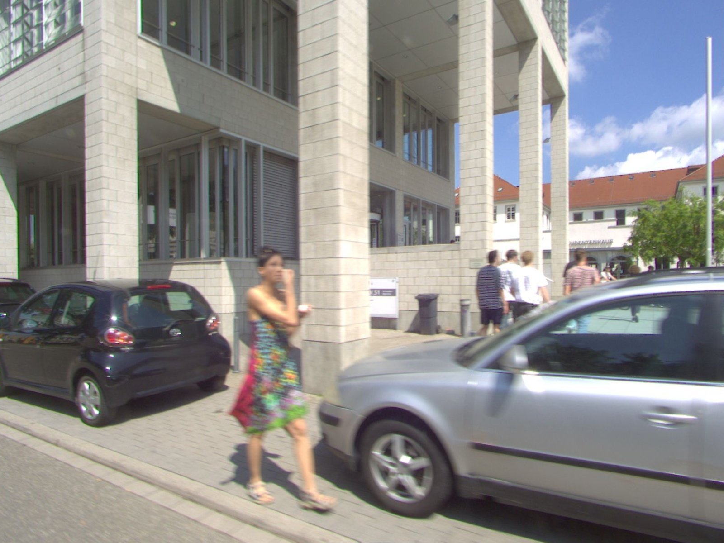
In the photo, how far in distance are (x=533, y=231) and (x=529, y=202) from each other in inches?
36.6

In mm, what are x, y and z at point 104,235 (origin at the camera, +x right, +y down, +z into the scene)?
(-4735, -631, 8417)

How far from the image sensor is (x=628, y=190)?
63.1 m

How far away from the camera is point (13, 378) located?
219 inches

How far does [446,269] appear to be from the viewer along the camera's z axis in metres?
10.5

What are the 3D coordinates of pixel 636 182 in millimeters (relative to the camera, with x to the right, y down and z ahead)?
(40694, -12731, 64326)

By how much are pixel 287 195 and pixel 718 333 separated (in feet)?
38.4

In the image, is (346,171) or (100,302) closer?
(100,302)

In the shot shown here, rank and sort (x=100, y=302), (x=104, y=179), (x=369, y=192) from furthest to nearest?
(x=104, y=179), (x=369, y=192), (x=100, y=302)

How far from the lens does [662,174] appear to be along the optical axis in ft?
209

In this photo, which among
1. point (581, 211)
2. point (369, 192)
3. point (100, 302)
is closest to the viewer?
point (100, 302)

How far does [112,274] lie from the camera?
8490mm

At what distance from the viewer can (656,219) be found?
21497 mm

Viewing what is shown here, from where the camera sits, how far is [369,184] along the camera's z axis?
5913 mm

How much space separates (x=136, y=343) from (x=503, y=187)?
60854 mm

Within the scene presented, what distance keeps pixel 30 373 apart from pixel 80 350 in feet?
4.17

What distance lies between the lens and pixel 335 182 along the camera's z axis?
543cm

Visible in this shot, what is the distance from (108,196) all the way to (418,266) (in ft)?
22.0

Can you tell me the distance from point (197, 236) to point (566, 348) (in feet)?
33.5

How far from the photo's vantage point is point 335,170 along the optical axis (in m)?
5.45

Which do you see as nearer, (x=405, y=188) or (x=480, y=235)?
(x=480, y=235)

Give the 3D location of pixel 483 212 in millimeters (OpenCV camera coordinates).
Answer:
(2763, -1283, 10034)
